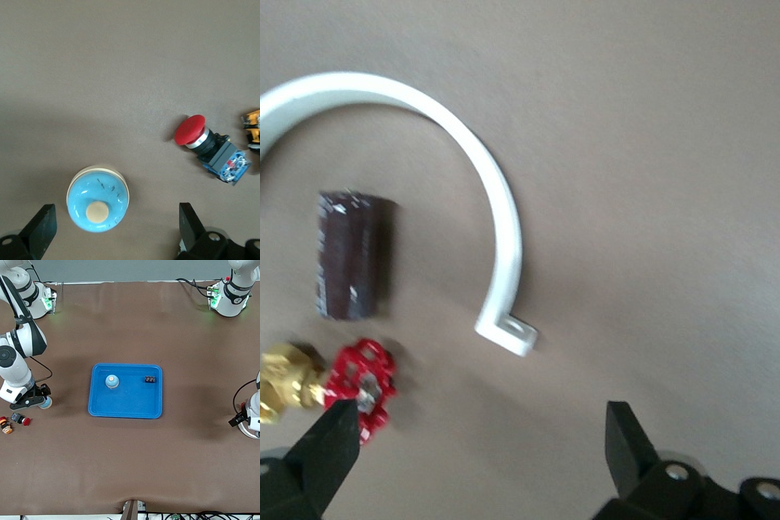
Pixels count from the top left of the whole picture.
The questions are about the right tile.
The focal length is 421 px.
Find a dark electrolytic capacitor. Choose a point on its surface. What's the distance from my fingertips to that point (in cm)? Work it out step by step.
Where the fingertips would meet: pixel (481, 423), depth ~ 16.4 cm
Dark electrolytic capacitor: pixel (352, 256), depth ~ 20.2 cm
Forward = object depth - fingertip depth = 20.2 - 16.4 = 3.8 cm
Right of the fingertips ~ -6.5 cm
Down from the fingertips ~ -6.6 cm
Straight-line distance = sqrt(forward**2 + right**2 + down**2) = sqrt(3.8**2 + (-6.5)**2 + (-6.6)**2) = 10.0 cm
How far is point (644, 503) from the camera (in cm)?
8.8
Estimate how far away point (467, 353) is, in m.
0.228
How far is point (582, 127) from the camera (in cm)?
20.4
